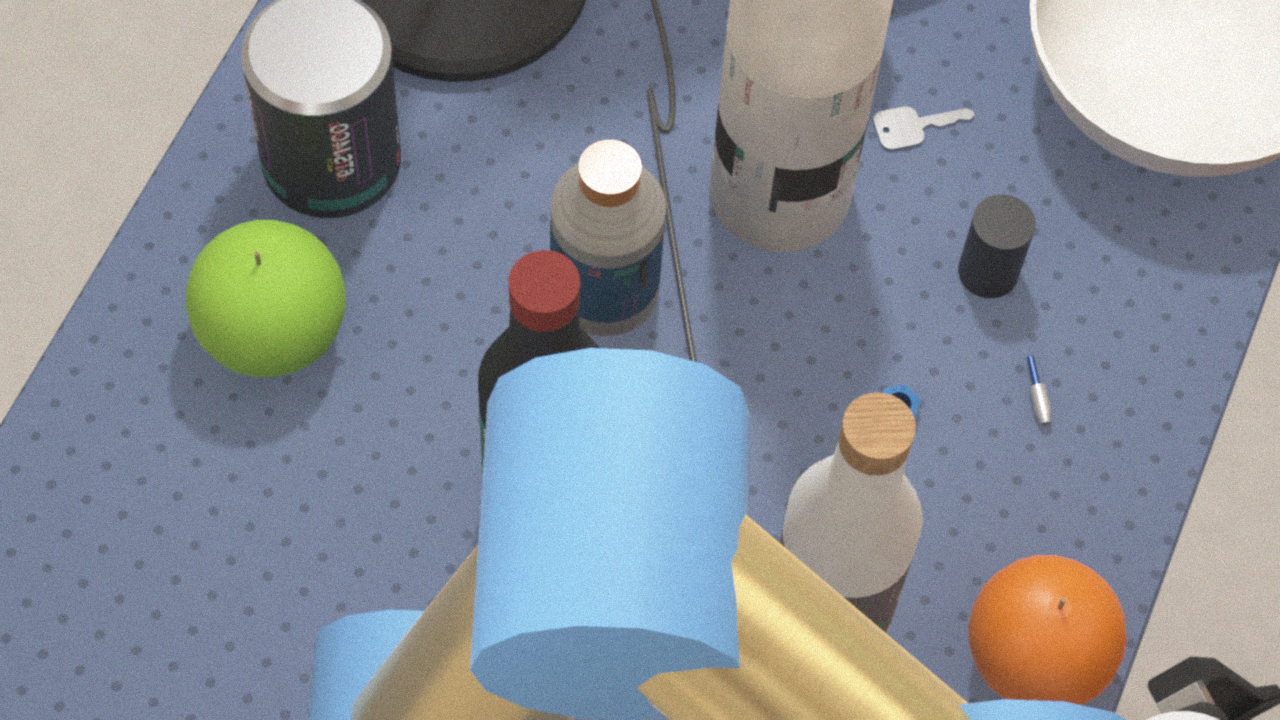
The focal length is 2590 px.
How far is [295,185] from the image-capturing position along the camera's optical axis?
1.333m

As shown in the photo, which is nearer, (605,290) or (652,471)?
(652,471)

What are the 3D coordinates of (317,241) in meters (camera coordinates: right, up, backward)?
(-0.161, 0.059, -1.293)

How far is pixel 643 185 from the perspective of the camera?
4.130 ft

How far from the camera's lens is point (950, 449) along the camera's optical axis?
1315mm

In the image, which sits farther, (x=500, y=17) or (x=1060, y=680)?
(x=500, y=17)

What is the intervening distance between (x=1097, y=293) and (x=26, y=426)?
55.6 cm

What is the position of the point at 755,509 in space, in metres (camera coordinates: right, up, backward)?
(0.058, -0.075, -1.296)

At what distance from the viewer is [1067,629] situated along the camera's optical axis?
1.200 m

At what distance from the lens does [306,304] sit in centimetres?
126.8

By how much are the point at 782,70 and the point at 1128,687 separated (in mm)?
1168

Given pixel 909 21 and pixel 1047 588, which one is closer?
pixel 1047 588

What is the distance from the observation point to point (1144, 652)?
2258mm

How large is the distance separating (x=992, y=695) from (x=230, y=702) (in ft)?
1.206

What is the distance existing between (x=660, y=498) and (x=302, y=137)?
489 mm

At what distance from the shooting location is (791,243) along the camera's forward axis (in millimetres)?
1356

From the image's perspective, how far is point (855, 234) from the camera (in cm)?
136.9
